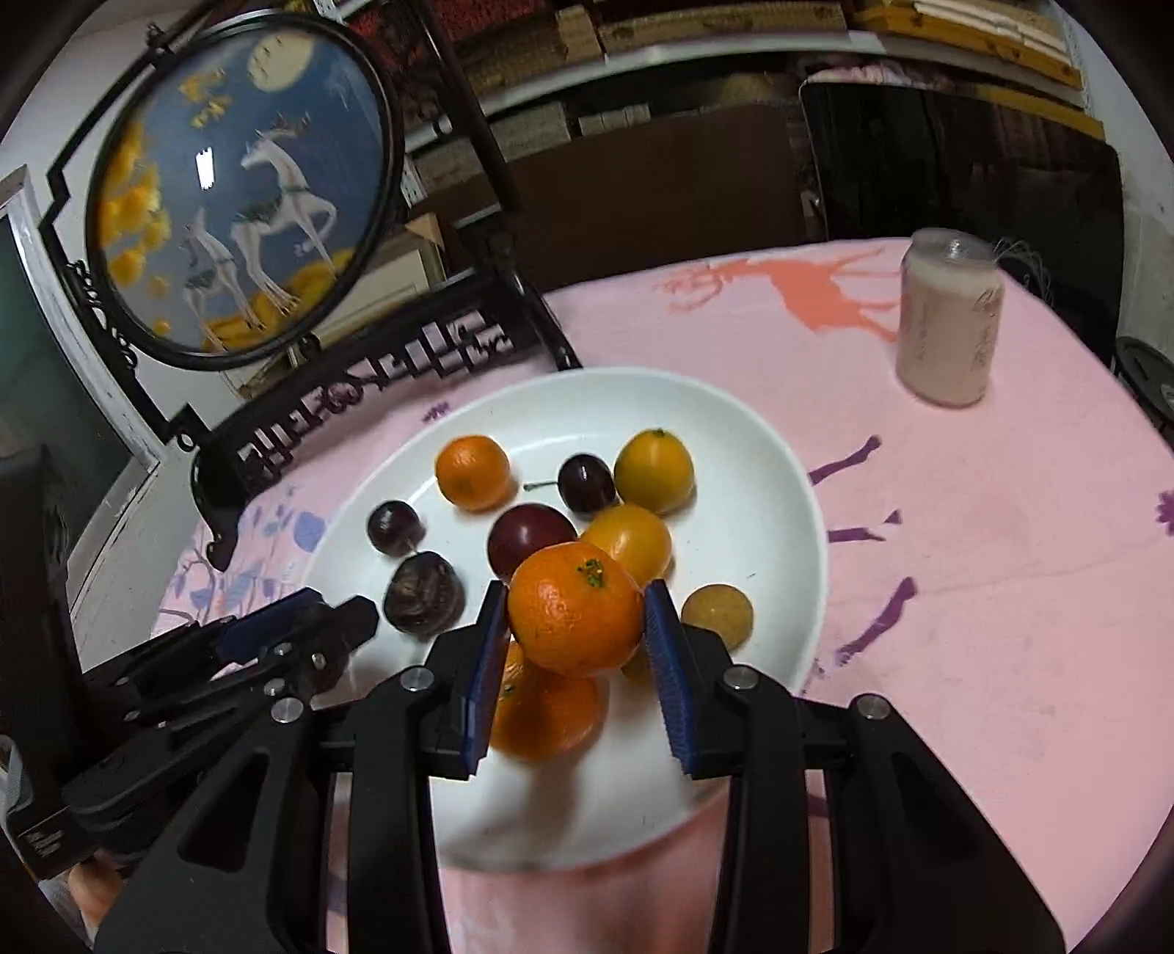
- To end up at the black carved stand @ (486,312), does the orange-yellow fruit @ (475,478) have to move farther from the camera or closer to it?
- farther
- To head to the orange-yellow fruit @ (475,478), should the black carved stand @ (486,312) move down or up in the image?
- down
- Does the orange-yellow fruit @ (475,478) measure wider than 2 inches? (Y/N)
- N
